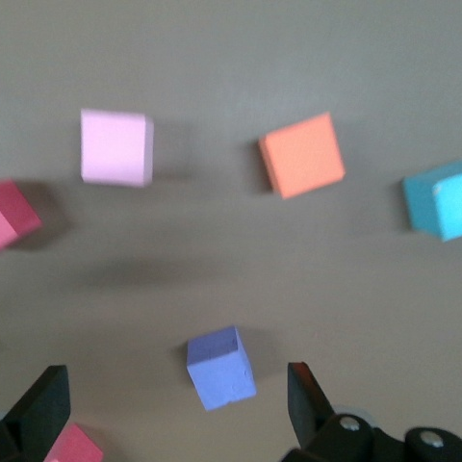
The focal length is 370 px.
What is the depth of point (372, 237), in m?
0.42
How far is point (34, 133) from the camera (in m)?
0.40
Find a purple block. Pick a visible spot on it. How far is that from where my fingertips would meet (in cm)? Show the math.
Where the fingertips would meet: at (178, 368), depth ≈ 16.4 cm
Purple block: at (115, 148), depth ≈ 34.3 cm
Forward = object depth - fingertip depth = 34.3 - 16.4 = 17.9 cm
Right of the fingertips ≈ -7.0 cm
Down from the fingertips ≈ -13.7 cm
Total distance = √(forward² + right² + down²) = √(17.9² + (-7.0)² + (-13.7)²) = 23.6 cm
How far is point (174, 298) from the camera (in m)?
0.44
